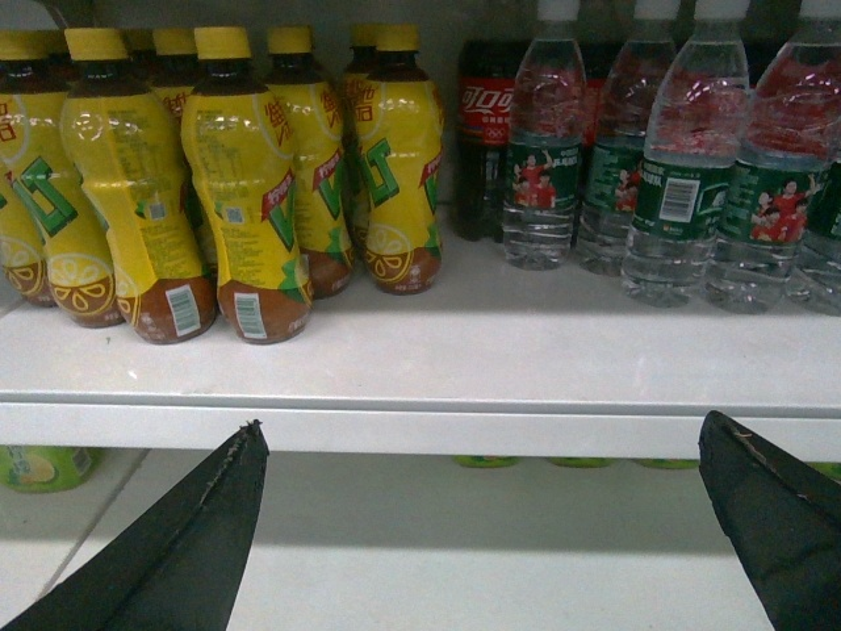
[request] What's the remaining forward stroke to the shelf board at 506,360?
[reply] 23.7 cm.
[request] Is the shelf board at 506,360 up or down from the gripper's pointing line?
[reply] Down.
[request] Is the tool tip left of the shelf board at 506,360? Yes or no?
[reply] Yes.
